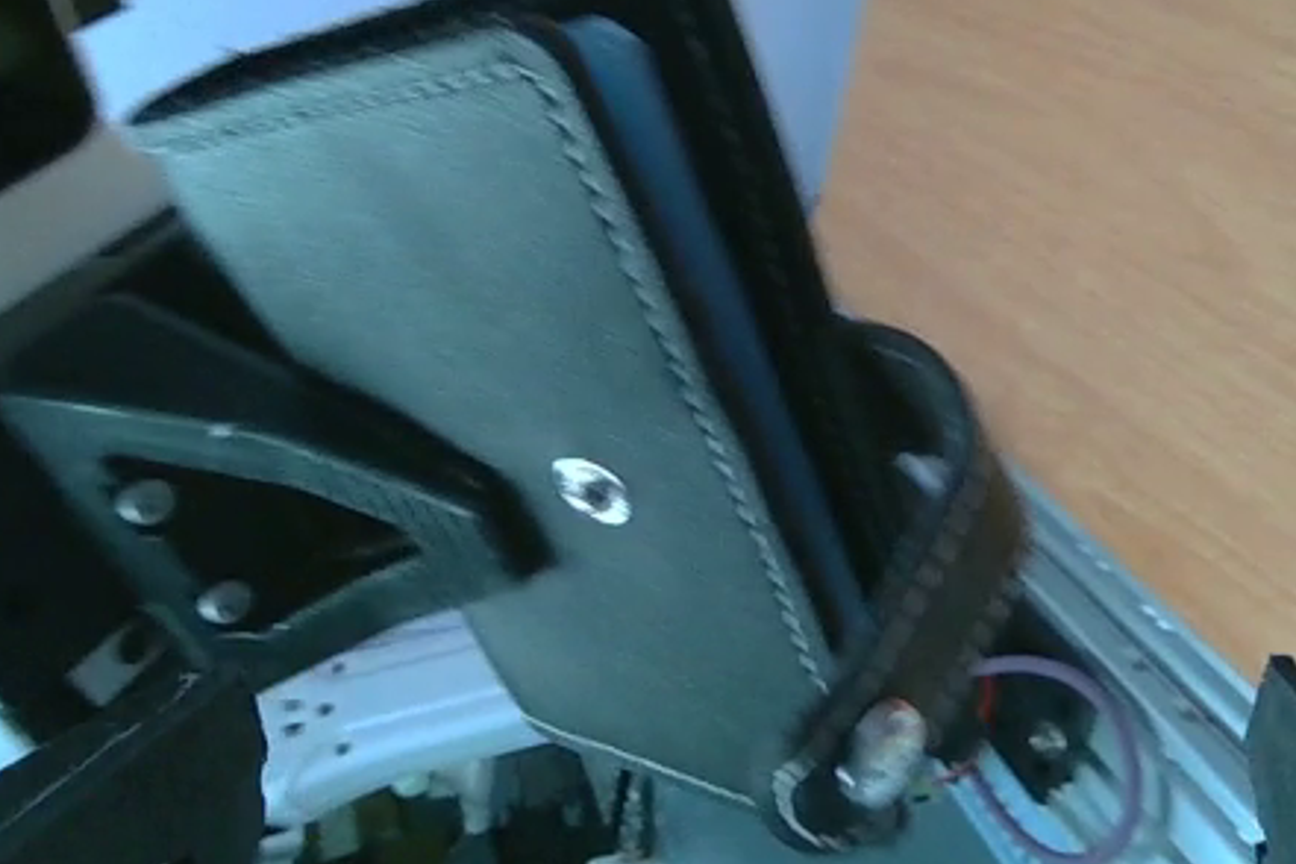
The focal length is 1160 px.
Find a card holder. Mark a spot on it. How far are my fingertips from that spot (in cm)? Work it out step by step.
Where the fingertips would meet: at (754, 724), depth ≈ 9.5 cm
Card holder: at (424, 189), depth ≈ 11.2 cm
Forward = object depth - fingertip depth = 11.2 - 9.5 = 1.7 cm
Right of the fingertips ≈ -3.2 cm
Down from the fingertips ≈ -4.6 cm
Distance = sqrt(forward^2 + right^2 + down^2) = sqrt(1.7^2 + (-3.2)^2 + (-4.6)^2) = 5.9 cm
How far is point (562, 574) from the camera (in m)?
0.143
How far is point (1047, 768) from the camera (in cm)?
50.5
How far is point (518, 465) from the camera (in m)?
0.135
